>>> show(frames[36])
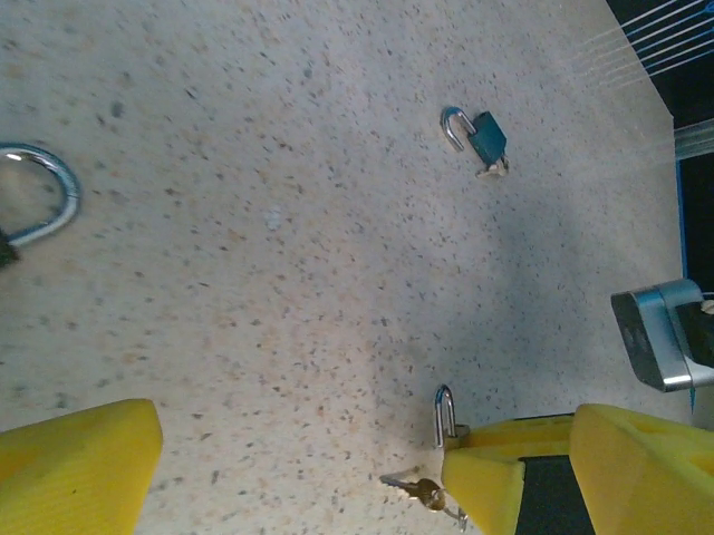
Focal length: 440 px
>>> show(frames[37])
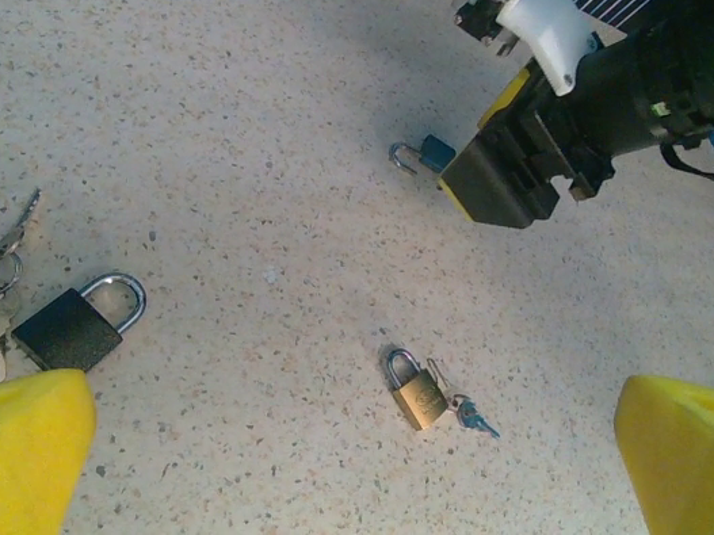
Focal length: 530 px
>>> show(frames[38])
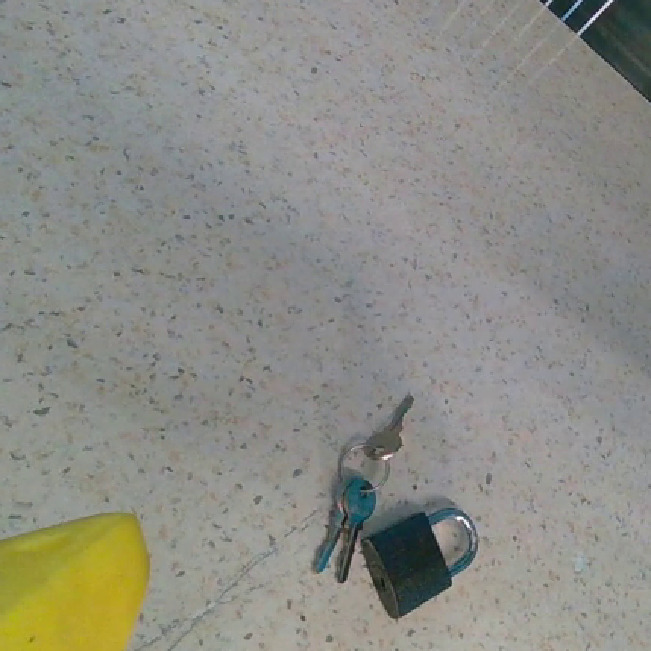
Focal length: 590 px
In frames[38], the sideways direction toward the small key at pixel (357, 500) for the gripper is left.
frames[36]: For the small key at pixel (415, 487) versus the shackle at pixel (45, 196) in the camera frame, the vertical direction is down.
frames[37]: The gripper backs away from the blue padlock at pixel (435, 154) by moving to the left.
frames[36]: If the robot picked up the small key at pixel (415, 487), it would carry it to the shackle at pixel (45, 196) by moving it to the left in the frame.
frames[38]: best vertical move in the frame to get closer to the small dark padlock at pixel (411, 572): down
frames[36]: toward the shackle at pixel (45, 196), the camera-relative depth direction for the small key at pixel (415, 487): closer
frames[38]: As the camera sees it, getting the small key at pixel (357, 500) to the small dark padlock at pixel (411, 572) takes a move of 22 millimetres to the right, 26 millimetres down and 8 millimetres back.
